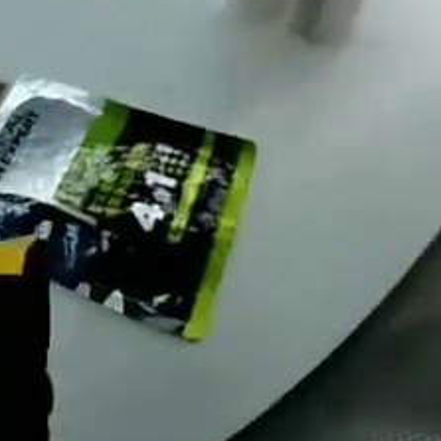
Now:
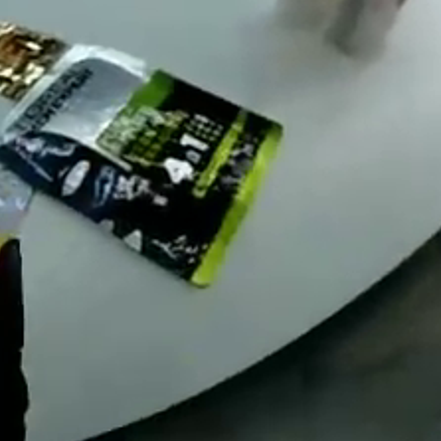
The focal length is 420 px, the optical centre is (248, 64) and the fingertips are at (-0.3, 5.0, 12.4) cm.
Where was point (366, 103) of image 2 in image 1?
[342, 98]
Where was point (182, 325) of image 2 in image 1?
[184, 382]
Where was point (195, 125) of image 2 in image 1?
[159, 158]
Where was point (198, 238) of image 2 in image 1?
[182, 289]
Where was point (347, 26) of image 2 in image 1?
[311, 14]
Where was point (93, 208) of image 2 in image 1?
[65, 272]
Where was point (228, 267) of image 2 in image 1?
[220, 314]
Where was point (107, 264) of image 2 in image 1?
[93, 329]
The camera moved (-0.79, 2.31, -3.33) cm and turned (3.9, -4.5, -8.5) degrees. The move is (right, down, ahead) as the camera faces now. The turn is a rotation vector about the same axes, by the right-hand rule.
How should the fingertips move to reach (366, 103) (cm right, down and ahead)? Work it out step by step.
Same point in image 1: (342, 98)
Lens distortion: small
Without the rotation = (342, 98) rotated by (-3.9, 4.5, 8.5) degrees = (370, 144)
Shift in y = 144 - 103 = 41 px
Pixels from centre = 144 - 64 = 80 px
Depth = (focal length * move down - pixels from centre * move ahead) / shift = (420 * 2.31 - 80 * (-3.33)) / 41 = (970.2 - (-266.4)) / 41 = 1236.6 / 41 = 30.2 cm
Right of the camera: about 8.8 cm
Down from the camera: about 2.9 cm
Offset = (right, down, depth) - fingertips = (8.8, 2.9, 30.2) - (-0.3, 5.0, 12.4) = (9.1, -2.1, 17.8) cm
Would the fingertips close on that exact spot? no
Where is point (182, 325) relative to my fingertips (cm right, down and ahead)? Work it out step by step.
Same point in image 1: (184, 382)
Lens distortion: too large to triangulate
Depth: about 17.6 cm
Right of the camera: about -3.2 cm
Down from the camera: about 12.8 cm
Offset = (right, down, depth) - fingertips = (-3.2, 12.8, 17.6) - (-0.3, 5.0, 12.4) = (-2.9, 7.8, 5.2) cm
Would the fingertips close on that exact spot? no
